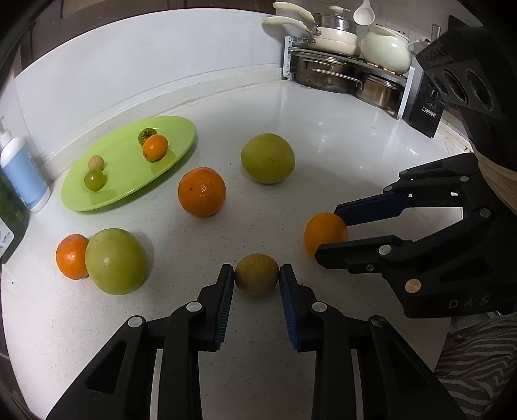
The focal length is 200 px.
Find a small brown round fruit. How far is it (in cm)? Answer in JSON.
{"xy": [255, 276], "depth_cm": 11.2}
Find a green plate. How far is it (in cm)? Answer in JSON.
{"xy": [128, 171], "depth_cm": 21.2}
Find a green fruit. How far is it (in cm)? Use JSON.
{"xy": [115, 258], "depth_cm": 10.2}
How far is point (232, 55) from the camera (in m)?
0.39
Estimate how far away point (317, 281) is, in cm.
13.4
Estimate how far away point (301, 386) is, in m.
0.09
